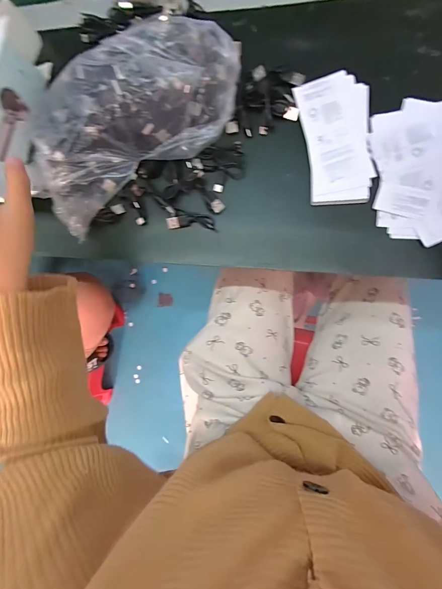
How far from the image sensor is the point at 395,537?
0.224 m

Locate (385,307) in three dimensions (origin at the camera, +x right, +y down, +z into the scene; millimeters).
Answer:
(261, 21, 488)

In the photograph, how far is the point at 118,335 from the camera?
115.9cm

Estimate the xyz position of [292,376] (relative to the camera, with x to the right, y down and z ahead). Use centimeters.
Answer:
(13.0, 14.9, 55.5)

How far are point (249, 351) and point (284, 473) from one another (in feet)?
0.648

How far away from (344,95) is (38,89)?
358 millimetres

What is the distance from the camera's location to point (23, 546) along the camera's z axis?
0.214 m

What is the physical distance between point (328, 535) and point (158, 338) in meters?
1.000

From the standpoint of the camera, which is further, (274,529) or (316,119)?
(316,119)

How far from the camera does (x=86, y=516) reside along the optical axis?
25.4 centimetres

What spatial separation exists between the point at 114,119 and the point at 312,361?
44.9 centimetres

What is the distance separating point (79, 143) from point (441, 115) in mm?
376

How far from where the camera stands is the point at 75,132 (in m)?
0.310

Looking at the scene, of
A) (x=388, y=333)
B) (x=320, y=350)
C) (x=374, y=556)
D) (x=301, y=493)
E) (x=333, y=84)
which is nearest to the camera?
(x=374, y=556)

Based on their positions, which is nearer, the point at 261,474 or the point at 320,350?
the point at 261,474

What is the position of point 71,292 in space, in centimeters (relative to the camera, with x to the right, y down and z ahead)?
(-16.7, -0.2, 34.2)

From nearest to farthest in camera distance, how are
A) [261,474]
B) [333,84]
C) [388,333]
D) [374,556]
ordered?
[374,556], [261,474], [333,84], [388,333]

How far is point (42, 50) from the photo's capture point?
420mm

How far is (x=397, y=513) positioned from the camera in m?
0.247

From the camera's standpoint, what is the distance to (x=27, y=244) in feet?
0.912

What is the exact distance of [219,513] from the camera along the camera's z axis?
236 mm

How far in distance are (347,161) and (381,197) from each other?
5.2 cm

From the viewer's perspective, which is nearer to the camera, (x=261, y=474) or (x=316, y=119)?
(x=261, y=474)
